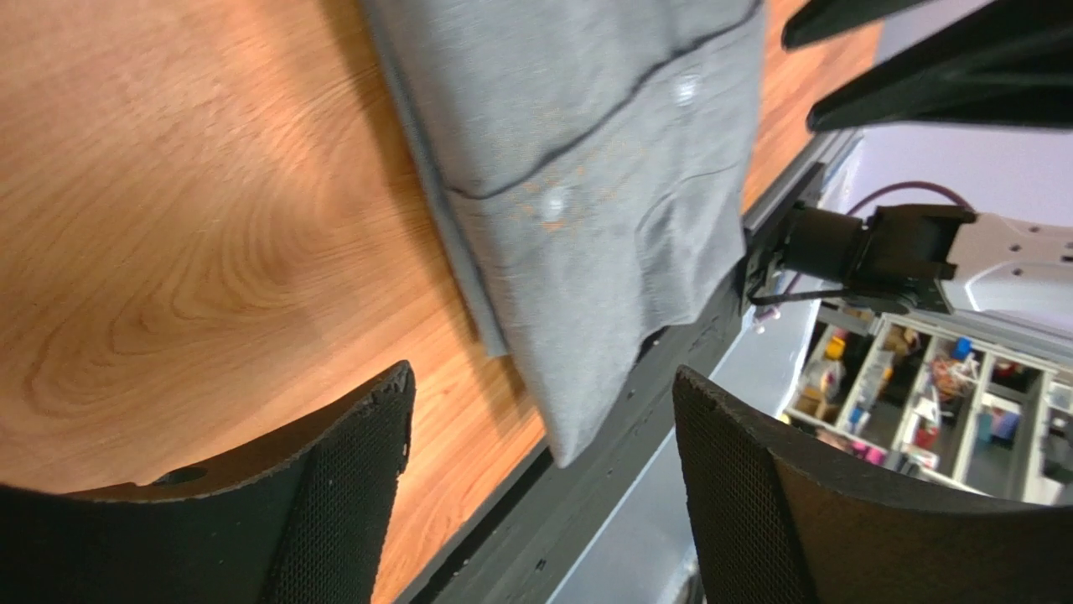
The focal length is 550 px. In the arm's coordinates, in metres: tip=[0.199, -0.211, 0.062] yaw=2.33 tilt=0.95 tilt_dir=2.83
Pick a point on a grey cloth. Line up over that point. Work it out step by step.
Grey cloth: pixel (579, 101)
Where the gripper would land: (409, 312)
Gap right in the picture ≈ 0.044 m
Gap up in the picture ≈ 0.065 m
Picture right, in the arm's axes = (cos(yaw), sin(yaw)) = (cos(2.33), sin(2.33)) = (-0.688, 0.725)
Picture up, in the arm's axes = (-sin(yaw), cos(yaw)) = (-0.725, -0.688)
Move = gap right · picture right + gap up · picture up = 0.044 · (-0.688, 0.725) + 0.065 · (-0.725, -0.688) = (-0.077, -0.013) m
Goal = tip + move = (0.199, -0.211) + (-0.077, -0.013) = (0.122, -0.224) m
Length of the move = √((-0.077)² + (-0.013)²) = 0.078 m
Lined up before moving (within 0.02 m)? 0.078 ≥ 0.02, so no
